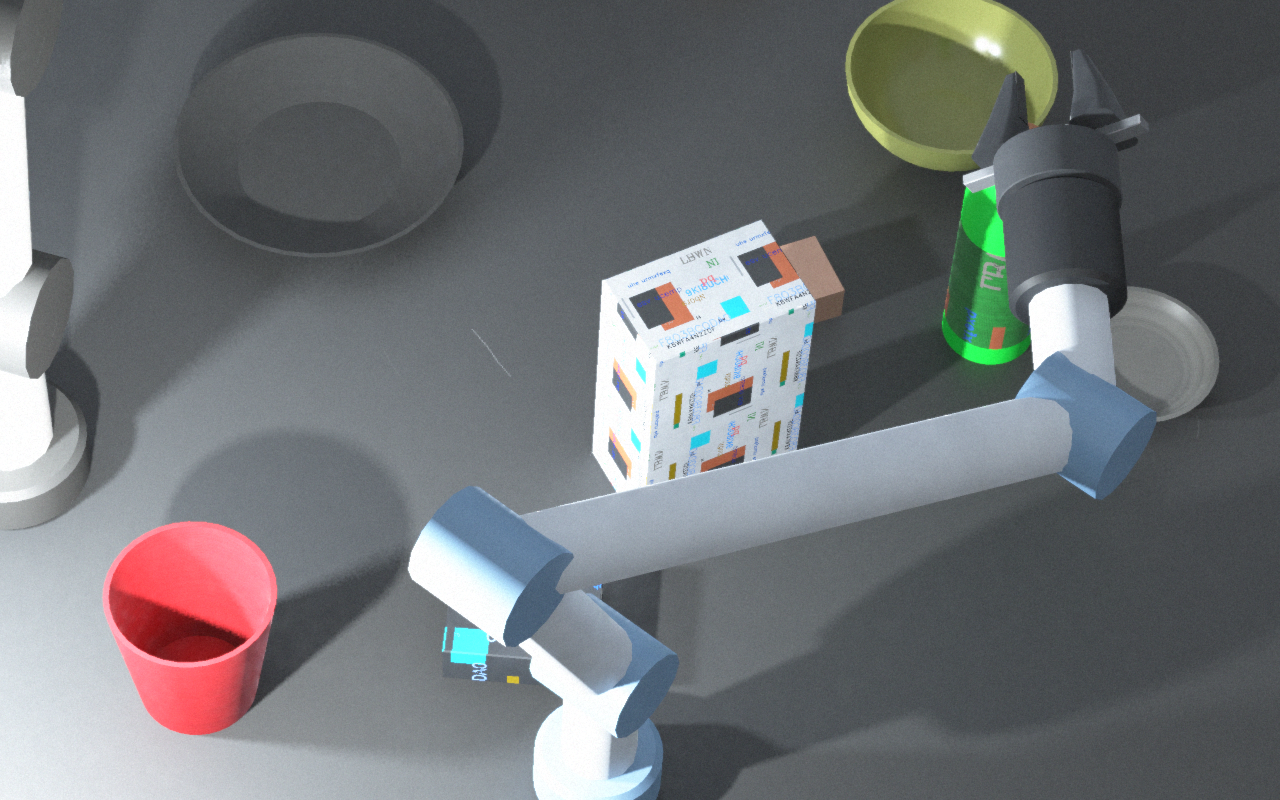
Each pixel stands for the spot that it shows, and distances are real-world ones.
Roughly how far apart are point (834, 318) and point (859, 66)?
0.561ft

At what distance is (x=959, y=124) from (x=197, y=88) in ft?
1.51

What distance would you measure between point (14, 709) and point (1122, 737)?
601 mm

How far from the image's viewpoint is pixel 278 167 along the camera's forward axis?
2312 mm

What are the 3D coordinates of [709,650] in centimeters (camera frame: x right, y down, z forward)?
(3.8, 13.8, 213.2)

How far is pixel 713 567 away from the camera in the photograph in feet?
7.10

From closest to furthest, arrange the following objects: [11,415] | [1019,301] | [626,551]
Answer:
[626,551]
[1019,301]
[11,415]

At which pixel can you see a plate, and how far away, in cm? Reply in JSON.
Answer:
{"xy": [318, 145], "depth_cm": 232.3}

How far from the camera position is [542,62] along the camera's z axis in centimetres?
237.3

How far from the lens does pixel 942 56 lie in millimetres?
2373

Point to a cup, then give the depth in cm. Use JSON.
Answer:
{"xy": [191, 620], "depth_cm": 210.9}

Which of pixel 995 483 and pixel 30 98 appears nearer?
pixel 995 483

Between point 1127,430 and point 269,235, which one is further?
point 269,235

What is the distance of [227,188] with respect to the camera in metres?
2.29

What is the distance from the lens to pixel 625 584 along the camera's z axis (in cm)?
215.5

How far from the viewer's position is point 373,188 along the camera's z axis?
2305 mm

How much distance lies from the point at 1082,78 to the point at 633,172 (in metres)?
0.40

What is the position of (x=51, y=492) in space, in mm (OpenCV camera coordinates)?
(-325, 51, 2141)

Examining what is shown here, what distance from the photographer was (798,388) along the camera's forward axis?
2.13m
